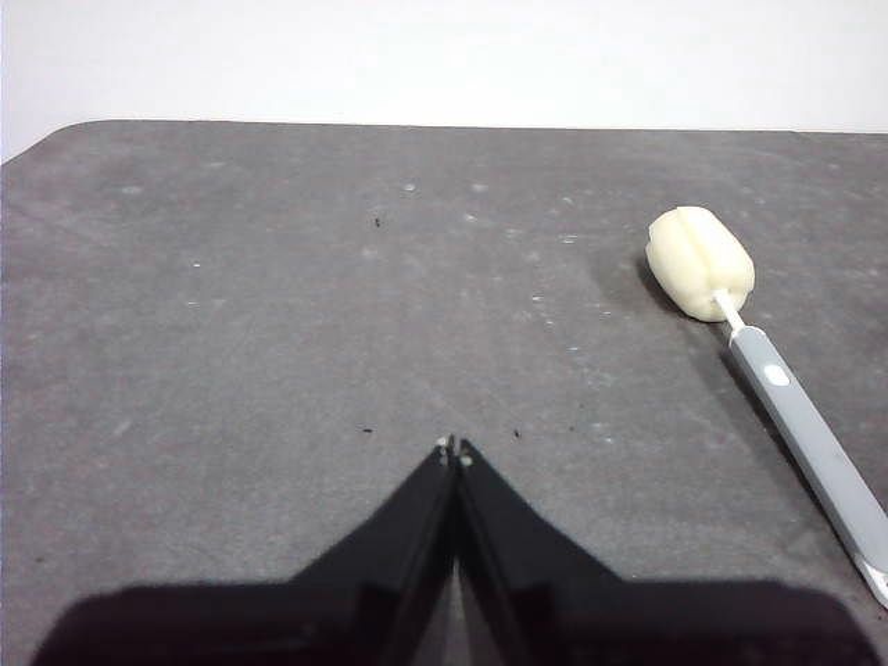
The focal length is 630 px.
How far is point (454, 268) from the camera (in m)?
0.450
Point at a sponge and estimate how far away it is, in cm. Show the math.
Position in the image: (695, 257)
Edge pixels: (659, 217), (739, 309)
Size in the image = √((739 - 659)² + (309 - 217)²) = 122 px
Real size ≈ 8.2 cm
Distance from the camera = focal length × real size / size in the image = 630 × 8.2 / 122 = 42.3 cm
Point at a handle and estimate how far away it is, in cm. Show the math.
Position in the image: (858, 519)
Edge pixels: (804, 472), (843, 450)
Size in the image = √((843 - 804)² + (472 - 450)²) = 45 px
Real size ≈ 2.0 cm
Distance from the camera = focal length × real size / size in the image = 630 × 2.0 / 45 = 28.0 cm
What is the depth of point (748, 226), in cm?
53.3
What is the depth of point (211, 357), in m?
0.351
